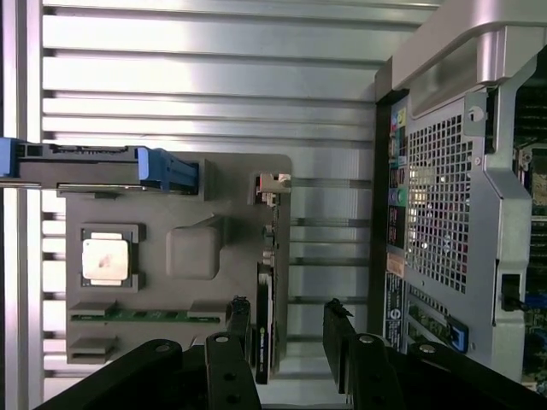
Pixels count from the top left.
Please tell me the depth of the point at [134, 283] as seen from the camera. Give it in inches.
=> approx. 12.5 in
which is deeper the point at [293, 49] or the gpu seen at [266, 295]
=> the point at [293, 49]
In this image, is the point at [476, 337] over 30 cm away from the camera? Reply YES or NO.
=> NO
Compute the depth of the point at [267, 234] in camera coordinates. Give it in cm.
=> approx. 26.8 cm
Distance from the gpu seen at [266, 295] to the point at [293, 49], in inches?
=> approx. 9.3 in
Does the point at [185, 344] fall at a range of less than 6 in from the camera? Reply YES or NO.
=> NO
